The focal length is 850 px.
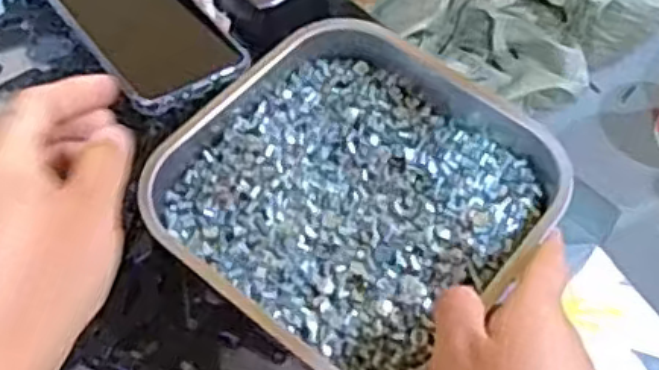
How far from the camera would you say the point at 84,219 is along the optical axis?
0.33 m

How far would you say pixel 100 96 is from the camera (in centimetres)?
39.7

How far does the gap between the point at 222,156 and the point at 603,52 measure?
1284mm

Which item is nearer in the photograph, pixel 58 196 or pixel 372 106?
pixel 58 196

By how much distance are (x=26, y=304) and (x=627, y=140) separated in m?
1.40

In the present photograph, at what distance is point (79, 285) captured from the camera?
1.064 feet

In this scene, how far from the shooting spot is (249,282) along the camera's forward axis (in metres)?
0.42

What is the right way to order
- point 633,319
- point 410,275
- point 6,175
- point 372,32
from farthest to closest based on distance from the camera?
point 633,319
point 372,32
point 410,275
point 6,175

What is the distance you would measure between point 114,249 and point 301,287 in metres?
0.11

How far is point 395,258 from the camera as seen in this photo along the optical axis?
1.424ft

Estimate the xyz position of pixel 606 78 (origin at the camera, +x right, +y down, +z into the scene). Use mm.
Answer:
(530, -204, 1595)

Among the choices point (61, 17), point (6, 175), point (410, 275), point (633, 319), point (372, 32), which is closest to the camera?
point (6, 175)

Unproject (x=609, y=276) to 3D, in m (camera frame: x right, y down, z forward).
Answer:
(0.255, 0.083, 0.770)

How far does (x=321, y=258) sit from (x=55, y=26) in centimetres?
25.1

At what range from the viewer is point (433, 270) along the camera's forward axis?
431 mm

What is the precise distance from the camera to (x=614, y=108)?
1566 millimetres

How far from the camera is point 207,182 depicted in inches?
17.61

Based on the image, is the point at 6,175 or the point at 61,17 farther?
the point at 61,17

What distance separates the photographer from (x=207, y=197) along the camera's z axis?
0.44m

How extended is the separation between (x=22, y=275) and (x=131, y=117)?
197 mm

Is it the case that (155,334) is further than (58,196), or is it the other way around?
(155,334)

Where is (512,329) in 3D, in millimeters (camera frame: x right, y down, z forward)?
(75, 59, 349)

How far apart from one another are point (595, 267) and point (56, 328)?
0.56 m
